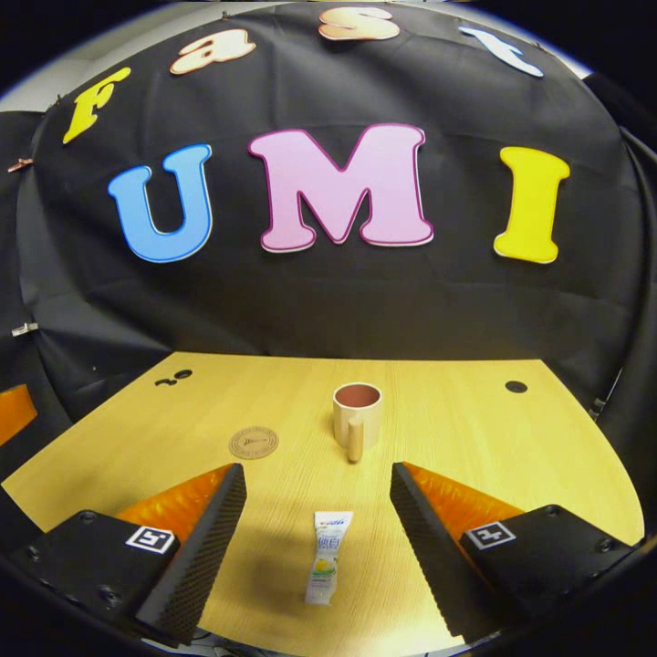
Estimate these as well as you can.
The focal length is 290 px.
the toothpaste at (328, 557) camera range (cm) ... 25.2
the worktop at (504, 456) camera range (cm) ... 35.5
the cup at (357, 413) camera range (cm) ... 40.6
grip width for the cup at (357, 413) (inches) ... 2.7
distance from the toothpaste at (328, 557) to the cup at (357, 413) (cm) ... 23.3
